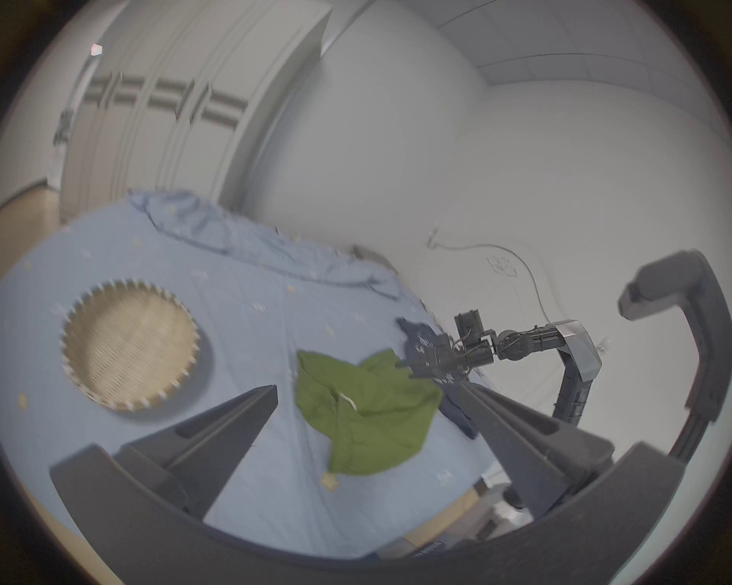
The point at (477, 258) has a depth from the camera of 1162 mm.
In this image, the point at (463, 226) is behind the point at (529, 371) by roughly 561 mm.
Looking at the point at (271, 138) and the point at (212, 319), the one further back is the point at (271, 138).
A straight line from the point at (271, 138) to the point at (463, 226) would be 1643 mm long.
From the lens, the point at (467, 161) is about 1392 mm away.
Along the camera's viewing axis, the point at (321, 349) is 560 mm out.
The distance from the point at (321, 349) to the point at (467, 161) is 1831 mm.
